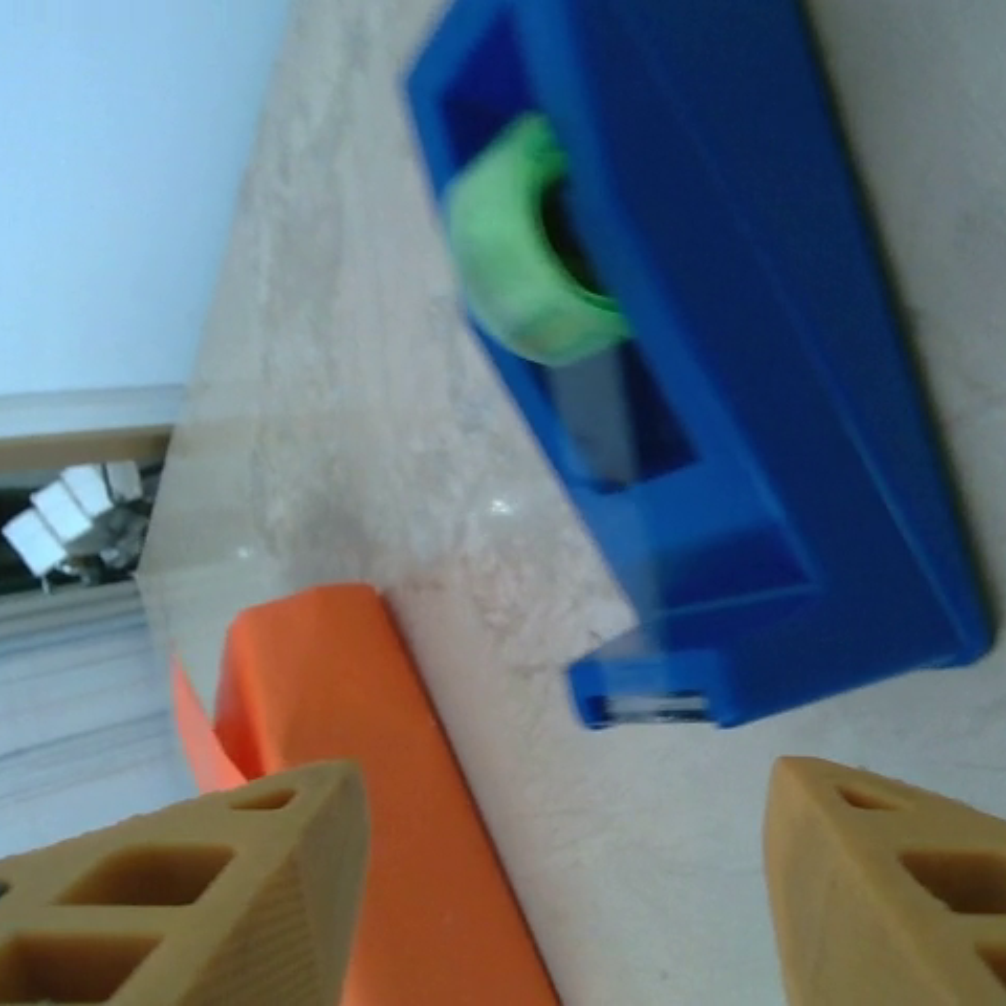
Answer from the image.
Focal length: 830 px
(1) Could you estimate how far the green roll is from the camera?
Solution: Approximately 13.9 cm
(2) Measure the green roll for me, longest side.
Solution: Approximately 3.9 cm
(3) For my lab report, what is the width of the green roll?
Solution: Approximately 2.1 cm
